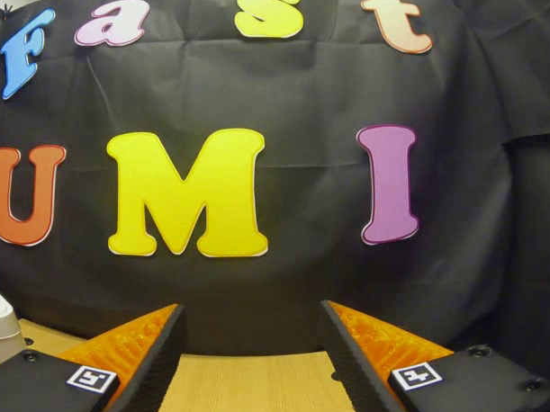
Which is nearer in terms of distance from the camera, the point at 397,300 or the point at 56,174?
the point at 56,174

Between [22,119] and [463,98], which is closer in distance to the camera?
[22,119]

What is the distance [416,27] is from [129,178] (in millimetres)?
994

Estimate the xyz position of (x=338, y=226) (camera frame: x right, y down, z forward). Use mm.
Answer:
(142, 53, 640)

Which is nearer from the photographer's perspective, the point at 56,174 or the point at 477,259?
the point at 56,174

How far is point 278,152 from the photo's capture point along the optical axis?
623 millimetres

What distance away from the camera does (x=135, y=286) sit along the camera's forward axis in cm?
60.2

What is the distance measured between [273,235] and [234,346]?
0.364 meters

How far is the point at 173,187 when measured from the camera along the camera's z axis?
1.970 ft

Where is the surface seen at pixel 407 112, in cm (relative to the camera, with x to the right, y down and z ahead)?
(34.9, -26.4, 66.1)

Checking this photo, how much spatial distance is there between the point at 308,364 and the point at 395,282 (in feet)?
1.076

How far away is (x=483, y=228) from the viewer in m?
0.674

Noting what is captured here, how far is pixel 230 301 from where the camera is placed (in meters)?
0.630

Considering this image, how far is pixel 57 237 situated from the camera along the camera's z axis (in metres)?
0.573

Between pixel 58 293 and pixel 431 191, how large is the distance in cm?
101.9

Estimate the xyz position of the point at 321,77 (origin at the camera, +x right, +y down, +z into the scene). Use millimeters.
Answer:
(121, -356, 645)

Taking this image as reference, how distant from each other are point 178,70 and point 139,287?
0.604m

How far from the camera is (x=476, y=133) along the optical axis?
676 mm

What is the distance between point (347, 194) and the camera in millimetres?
640

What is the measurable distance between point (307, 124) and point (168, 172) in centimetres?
33.5

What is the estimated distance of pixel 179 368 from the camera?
1.974 ft
